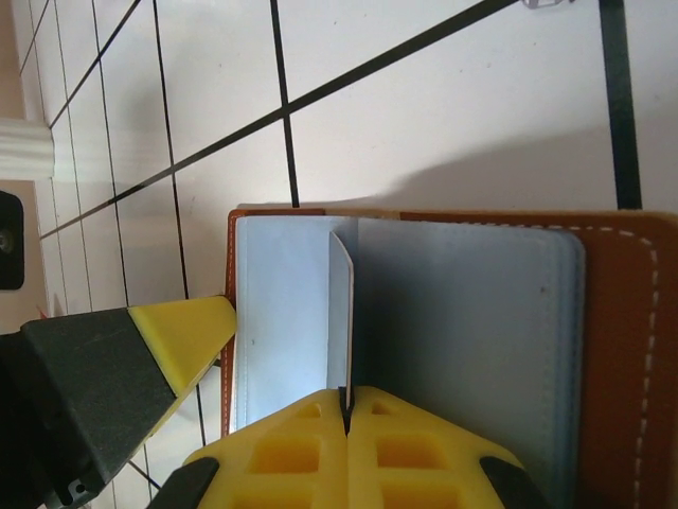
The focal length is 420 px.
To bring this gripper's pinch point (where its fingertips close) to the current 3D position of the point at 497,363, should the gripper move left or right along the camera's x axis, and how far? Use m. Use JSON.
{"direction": "right", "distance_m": 0.032}

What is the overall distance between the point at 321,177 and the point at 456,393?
0.260ft

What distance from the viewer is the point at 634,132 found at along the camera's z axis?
0.077 metres

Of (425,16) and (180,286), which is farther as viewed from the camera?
(180,286)

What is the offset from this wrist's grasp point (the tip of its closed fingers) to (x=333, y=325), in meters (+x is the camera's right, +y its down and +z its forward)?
(-0.004, -0.014, 0.035)

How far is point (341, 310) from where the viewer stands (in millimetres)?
120

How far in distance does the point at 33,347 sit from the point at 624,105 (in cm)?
17.5

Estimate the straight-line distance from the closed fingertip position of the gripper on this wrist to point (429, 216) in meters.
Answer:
0.053

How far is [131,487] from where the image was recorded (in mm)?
330

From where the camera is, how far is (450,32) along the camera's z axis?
0.332 feet

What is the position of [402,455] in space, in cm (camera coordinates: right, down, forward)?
(1.1, 3.4, 7.2)

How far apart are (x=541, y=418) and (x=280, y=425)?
2.02 inches

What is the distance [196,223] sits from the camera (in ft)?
0.680

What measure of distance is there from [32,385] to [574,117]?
176 millimetres

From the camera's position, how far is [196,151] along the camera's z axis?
20.0 cm

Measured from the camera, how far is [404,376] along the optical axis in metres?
0.107

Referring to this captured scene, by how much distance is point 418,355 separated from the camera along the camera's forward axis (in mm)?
103

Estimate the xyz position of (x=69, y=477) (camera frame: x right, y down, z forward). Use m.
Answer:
(-0.094, 0.076, 0.144)

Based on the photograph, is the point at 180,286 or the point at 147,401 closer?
the point at 147,401

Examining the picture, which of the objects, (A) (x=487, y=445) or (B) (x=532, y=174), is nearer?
(A) (x=487, y=445)

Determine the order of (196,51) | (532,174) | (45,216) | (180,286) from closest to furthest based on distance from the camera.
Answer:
(532,174)
(196,51)
(180,286)
(45,216)

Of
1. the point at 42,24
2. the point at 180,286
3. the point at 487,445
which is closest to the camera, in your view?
the point at 487,445

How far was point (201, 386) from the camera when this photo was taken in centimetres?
22.1

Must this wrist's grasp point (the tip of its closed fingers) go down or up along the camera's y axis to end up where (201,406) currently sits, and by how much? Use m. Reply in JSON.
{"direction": "down", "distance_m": 0.045}

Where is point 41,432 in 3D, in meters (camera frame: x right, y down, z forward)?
(-0.102, 0.059, 0.142)

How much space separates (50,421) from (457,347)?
0.138m
